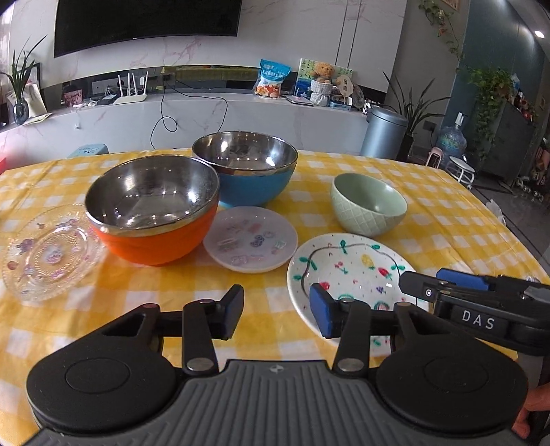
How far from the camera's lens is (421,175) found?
523 mm

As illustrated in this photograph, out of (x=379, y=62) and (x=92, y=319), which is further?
(x=379, y=62)

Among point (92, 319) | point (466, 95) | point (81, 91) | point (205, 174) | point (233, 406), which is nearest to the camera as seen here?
point (233, 406)

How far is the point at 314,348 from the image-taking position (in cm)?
18.3

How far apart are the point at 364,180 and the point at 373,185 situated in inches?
0.59

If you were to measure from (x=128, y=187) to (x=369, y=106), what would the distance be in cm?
173.3

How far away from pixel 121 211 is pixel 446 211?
1.652ft

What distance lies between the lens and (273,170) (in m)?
0.257

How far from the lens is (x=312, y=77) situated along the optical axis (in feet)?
4.727

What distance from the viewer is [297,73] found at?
1.451 meters

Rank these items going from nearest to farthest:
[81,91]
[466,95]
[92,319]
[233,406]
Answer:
[233,406], [92,319], [81,91], [466,95]

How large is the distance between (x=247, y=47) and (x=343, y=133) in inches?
32.74

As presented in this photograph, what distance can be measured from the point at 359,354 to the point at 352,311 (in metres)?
0.027

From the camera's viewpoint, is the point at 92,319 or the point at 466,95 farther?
the point at 466,95

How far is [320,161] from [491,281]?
375mm

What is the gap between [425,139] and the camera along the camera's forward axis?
1986 mm

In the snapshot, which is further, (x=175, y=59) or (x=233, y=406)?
(x=175, y=59)

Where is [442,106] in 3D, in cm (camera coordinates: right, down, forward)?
(151.3, -111.8, 177.0)

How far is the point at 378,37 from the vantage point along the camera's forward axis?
1335 millimetres

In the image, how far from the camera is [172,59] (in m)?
1.217

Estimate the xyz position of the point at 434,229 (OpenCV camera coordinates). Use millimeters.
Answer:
(245, 0, 342)

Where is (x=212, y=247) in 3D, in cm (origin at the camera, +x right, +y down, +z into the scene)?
(-6.1, 1.8, 24.6)

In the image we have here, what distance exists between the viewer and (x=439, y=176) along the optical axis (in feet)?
1.821
